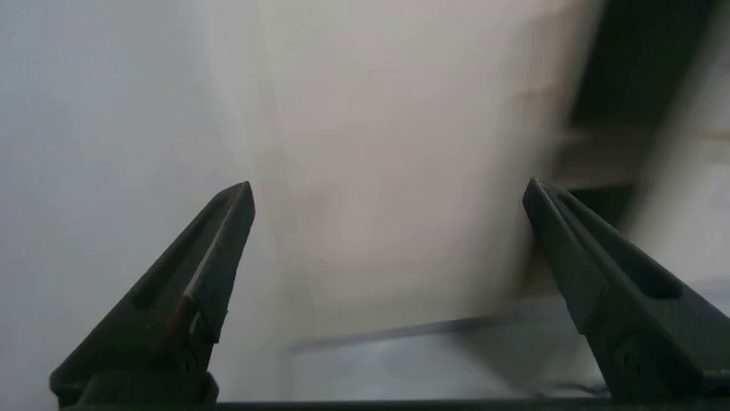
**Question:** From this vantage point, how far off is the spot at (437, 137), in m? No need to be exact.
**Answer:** I'd say 0.50 meters.

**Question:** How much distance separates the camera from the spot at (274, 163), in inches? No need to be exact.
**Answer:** That's 19 inches.

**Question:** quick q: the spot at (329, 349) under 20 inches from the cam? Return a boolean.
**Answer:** False

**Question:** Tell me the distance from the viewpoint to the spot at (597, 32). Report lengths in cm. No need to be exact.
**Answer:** That's 39 centimeters.

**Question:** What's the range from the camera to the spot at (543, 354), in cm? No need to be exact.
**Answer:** It's roughly 78 centimeters from the lens.

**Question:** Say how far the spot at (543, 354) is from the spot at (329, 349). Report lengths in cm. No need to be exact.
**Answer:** 45 centimeters

